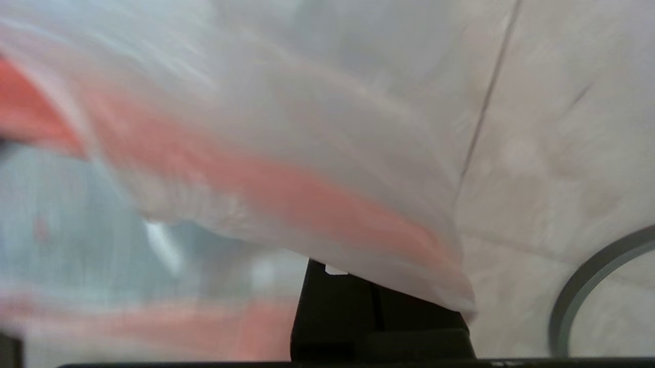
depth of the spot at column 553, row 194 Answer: 30.5 centimetres
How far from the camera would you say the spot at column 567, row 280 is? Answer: 31.4 centimetres
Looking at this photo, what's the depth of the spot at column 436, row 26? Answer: 31.3 centimetres
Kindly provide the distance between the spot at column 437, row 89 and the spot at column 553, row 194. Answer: 14.7 centimetres
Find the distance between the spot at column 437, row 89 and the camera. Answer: 32.3 centimetres
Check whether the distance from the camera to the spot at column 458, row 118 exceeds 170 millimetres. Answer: yes
